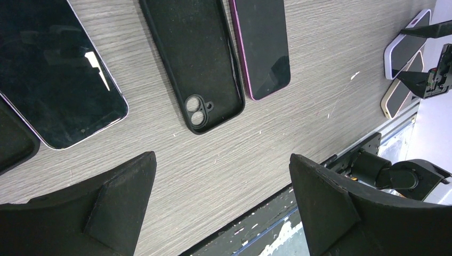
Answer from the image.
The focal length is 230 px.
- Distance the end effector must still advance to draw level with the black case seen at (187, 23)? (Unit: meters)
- approximately 0.135 meters
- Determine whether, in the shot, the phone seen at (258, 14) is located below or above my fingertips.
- above
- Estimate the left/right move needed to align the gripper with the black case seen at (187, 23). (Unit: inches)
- 1.3 inches left
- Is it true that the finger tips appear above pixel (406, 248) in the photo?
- yes
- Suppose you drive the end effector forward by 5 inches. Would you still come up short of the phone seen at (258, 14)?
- yes
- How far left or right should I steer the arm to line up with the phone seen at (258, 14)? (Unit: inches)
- 1.6 inches right
